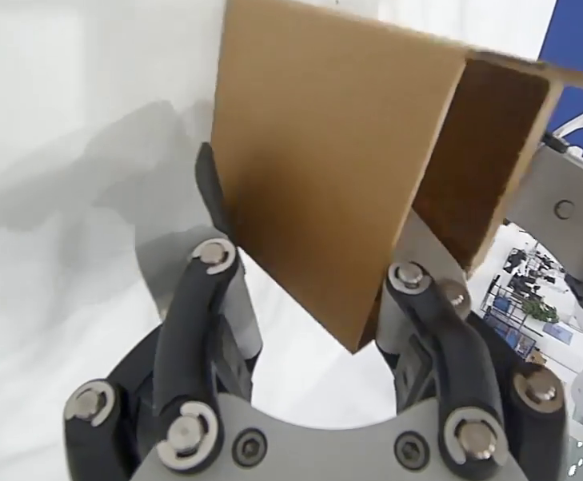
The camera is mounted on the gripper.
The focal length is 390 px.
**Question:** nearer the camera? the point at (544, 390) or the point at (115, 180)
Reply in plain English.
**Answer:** The point at (544, 390) and the point at (115, 180) differ in depth, and the closer of them is the point at (544, 390).

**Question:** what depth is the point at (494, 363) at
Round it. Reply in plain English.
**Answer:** From the viewpoint of this photo, the point at (494, 363) is 8 cm away.

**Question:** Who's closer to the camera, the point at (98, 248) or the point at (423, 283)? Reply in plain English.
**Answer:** Checking the point at (98, 248) against the point at (423, 283), the one with less depth is the point at (423, 283).

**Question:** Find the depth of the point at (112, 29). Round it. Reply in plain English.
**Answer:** The z-distance from the camera to the point at (112, 29) is 9 cm.

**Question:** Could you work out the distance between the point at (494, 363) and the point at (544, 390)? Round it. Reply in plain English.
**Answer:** Measured point to point, the point at (494, 363) and the point at (544, 390) are 1 cm apart.

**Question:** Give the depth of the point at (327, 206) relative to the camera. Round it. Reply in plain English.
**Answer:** Seen from the camera, the point at (327, 206) lies at a depth of 10 cm.

